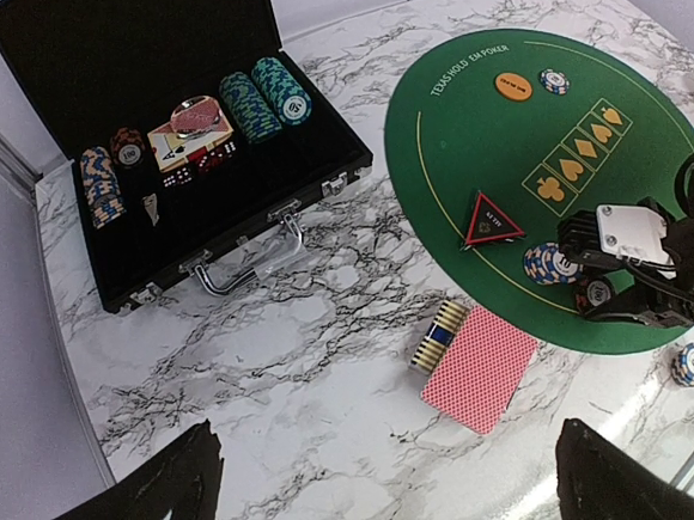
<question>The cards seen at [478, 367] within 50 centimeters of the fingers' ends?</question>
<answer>Yes.</answer>
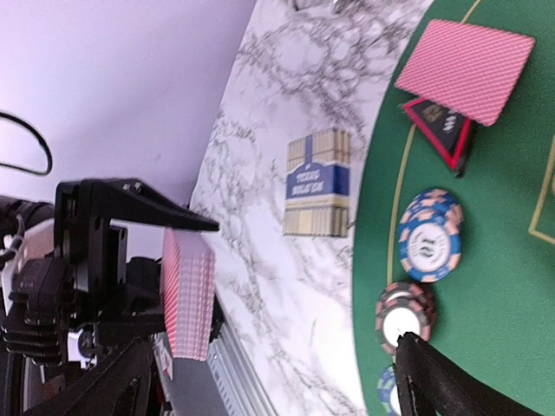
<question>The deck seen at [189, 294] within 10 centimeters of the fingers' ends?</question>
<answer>Yes.</answer>
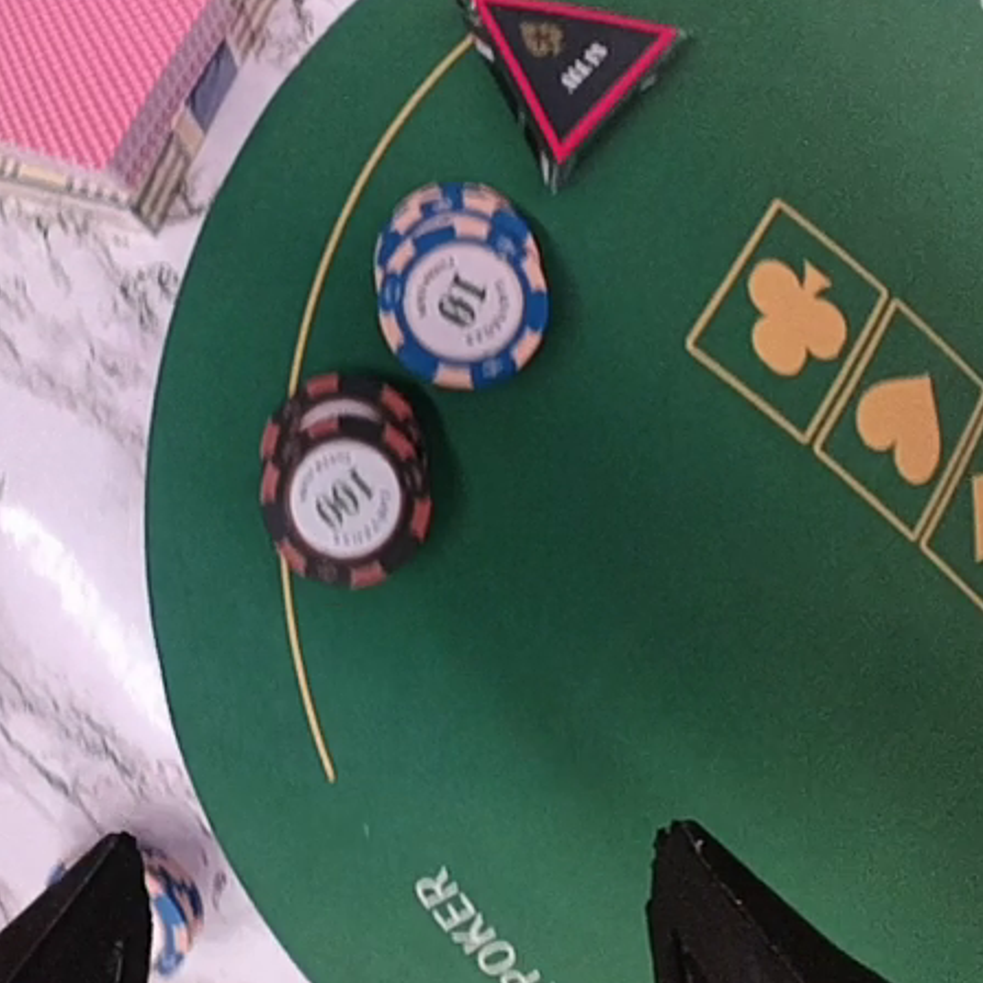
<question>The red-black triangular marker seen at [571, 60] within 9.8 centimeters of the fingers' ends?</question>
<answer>No.</answer>
